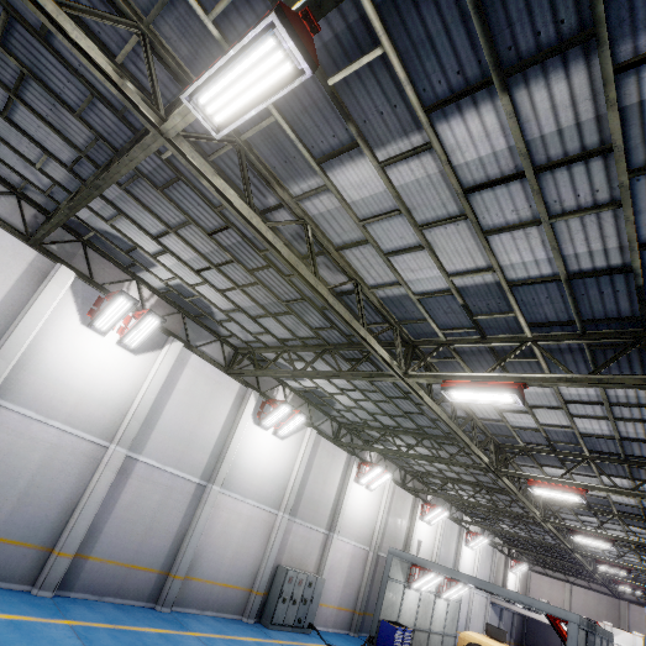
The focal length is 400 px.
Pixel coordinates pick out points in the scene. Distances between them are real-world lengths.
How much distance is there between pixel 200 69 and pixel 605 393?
11.1 meters

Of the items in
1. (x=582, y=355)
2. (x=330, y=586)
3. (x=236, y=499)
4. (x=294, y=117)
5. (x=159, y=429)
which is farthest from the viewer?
(x=330, y=586)

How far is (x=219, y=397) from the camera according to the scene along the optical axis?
1477 centimetres

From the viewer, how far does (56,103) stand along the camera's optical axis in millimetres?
7320

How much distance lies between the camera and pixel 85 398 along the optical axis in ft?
36.7

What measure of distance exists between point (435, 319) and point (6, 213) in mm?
11489

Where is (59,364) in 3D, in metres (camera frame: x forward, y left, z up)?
(10.76, 7.54, -1.22)

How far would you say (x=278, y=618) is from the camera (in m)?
15.3

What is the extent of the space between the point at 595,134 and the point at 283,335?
9675 millimetres

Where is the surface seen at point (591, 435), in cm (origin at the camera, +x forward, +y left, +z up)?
(1229, -800, -342)

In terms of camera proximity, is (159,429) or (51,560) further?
(159,429)

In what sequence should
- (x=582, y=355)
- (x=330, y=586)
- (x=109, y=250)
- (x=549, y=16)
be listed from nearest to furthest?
(x=549, y=16), (x=582, y=355), (x=109, y=250), (x=330, y=586)

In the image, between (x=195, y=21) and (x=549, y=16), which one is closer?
(x=549, y=16)

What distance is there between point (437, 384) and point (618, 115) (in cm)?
898

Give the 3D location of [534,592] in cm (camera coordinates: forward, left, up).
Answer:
(4193, -2210, -2850)

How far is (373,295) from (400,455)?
34.4 feet

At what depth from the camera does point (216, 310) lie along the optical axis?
13.2 m

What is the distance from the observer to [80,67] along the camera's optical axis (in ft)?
21.3

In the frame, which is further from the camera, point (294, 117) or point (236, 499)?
point (236, 499)

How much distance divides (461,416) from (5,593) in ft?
47.0

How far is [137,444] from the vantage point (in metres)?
12.2

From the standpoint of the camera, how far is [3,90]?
7454 mm

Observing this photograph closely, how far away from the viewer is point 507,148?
5616mm
